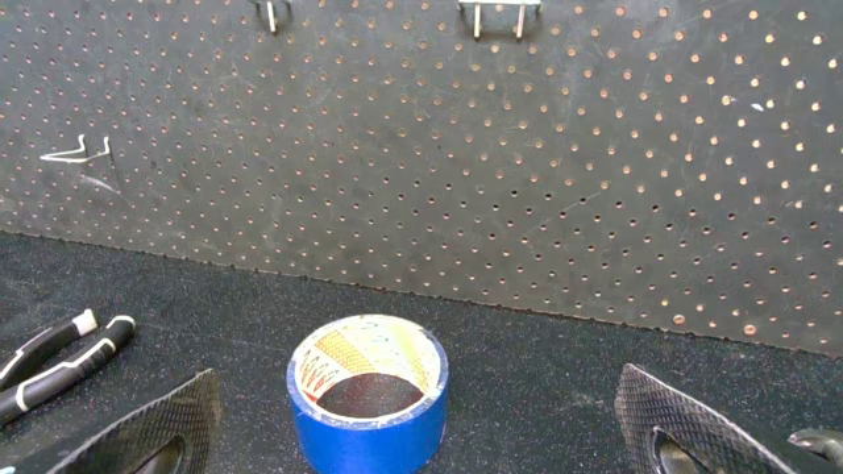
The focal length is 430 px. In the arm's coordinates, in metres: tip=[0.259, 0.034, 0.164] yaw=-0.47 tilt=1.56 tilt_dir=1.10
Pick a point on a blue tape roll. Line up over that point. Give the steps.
Blue tape roll: pixel (369, 393)
Where the gripper would land: below the picture
Error right in the picture ~ -0.032 m
Error up in the picture ~ 0.133 m
Picture right, in the arm's axes = (cos(yaw), sin(yaw)) = (cos(-0.47), sin(-0.47)) = (0.892, -0.453)
Picture up, in the arm's axes = (-sin(yaw), cos(yaw)) = (0.453, 0.892)
Move = error right * picture right + error up * picture up = -0.032 * (0.892, -0.453) + 0.133 * (0.453, 0.892) = (0.032, 0.133) m
New position = tip + move = (0.259, 0.034) + (0.032, 0.133) = (0.291, 0.167) m
Distance to move = sqrt(0.032**2 + 0.133**2) = 0.137 m
Lined up already (within 0.02 m)? 0.137 >= 0.02, so no
